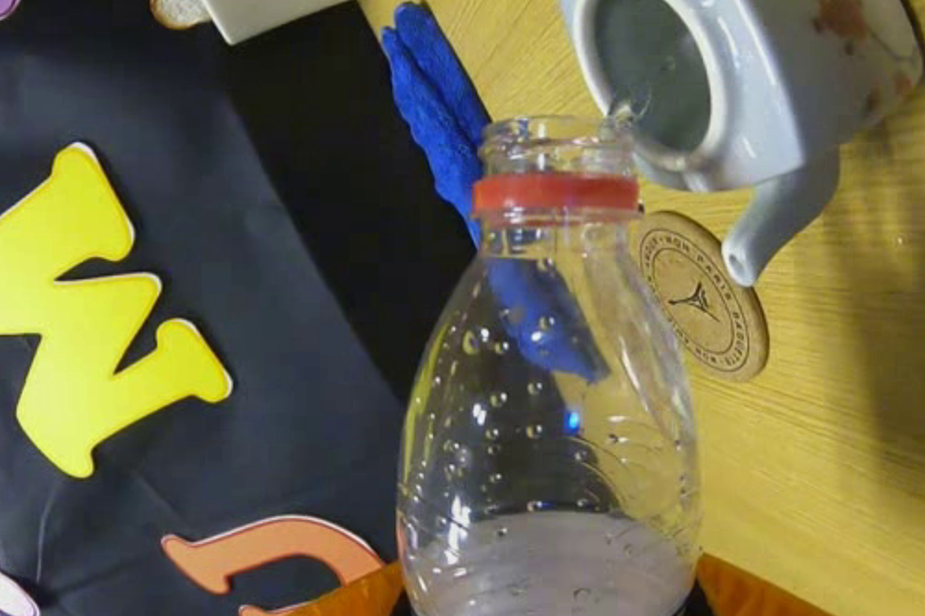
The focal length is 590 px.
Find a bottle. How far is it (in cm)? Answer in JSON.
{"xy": [552, 430], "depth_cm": 9.1}
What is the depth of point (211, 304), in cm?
54.8
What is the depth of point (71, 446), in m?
0.503
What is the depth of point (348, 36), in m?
0.561
